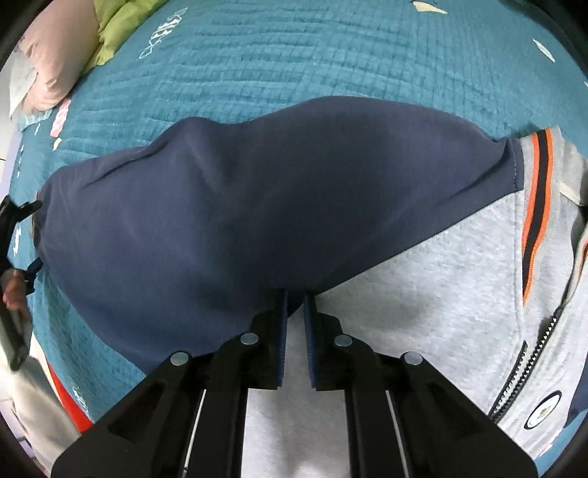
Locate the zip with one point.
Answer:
[531, 362]

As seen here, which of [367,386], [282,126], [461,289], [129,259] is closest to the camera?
[367,386]

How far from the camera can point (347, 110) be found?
102mm

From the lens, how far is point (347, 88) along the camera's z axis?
0.345 feet

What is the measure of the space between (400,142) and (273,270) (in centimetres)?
9.0

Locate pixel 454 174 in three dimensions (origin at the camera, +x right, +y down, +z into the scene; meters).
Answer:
(0.080, -0.032, 0.090)

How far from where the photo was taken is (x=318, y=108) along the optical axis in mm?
106

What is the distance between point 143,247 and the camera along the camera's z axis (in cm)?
12.9

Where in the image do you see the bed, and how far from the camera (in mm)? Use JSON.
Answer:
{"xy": [294, 55], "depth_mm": 112}

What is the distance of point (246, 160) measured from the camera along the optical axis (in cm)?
11.4

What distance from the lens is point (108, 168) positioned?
13.6cm

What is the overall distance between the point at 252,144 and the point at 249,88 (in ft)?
0.140

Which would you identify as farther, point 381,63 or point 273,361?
point 381,63

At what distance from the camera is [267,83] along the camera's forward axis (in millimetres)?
114

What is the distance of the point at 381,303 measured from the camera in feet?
0.322

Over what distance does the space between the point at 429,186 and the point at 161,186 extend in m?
0.153

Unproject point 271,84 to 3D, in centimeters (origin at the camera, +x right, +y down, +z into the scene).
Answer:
(-1.4, -9.3, 11.4)

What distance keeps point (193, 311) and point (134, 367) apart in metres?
0.094

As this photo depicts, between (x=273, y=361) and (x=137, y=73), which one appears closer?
(x=273, y=361)

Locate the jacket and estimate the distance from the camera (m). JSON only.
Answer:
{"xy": [422, 279], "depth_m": 0.093}
